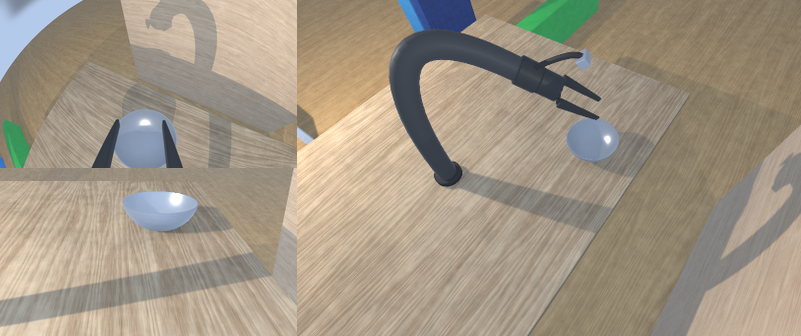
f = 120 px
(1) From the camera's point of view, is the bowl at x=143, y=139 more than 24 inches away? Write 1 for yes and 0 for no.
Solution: 0
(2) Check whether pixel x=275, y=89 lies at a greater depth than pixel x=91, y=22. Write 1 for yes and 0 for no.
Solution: 0
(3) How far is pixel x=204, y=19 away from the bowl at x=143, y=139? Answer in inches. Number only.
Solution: 20.8
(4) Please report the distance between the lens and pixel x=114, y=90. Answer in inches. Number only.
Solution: 16.7
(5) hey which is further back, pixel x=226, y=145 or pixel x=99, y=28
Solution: pixel x=99, y=28
